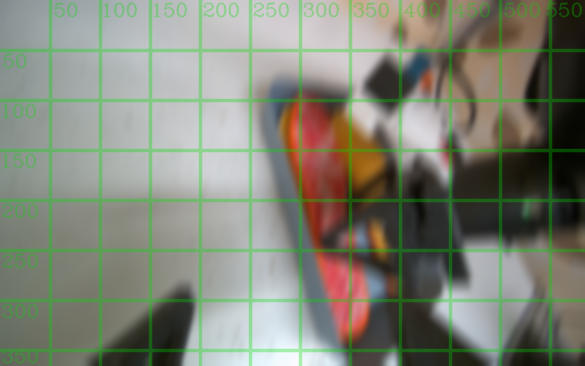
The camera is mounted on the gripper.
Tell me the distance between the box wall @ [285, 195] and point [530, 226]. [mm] Straight line: 176mm.
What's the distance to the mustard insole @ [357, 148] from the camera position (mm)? 279mm from the camera.
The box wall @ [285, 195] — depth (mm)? Roughly 208mm.
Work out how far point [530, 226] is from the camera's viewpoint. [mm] It's about 128mm away.
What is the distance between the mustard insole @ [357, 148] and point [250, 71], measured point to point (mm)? About 169mm apart.
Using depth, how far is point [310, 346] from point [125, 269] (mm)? The distance is about 162mm.
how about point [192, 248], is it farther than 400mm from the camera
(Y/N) N.
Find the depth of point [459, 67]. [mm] 685mm from the camera.
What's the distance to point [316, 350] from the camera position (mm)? 187mm, roughly.
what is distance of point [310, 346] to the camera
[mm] Looks like 185mm.
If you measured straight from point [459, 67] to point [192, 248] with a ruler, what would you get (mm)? About 926mm.
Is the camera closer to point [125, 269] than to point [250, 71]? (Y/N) Y.
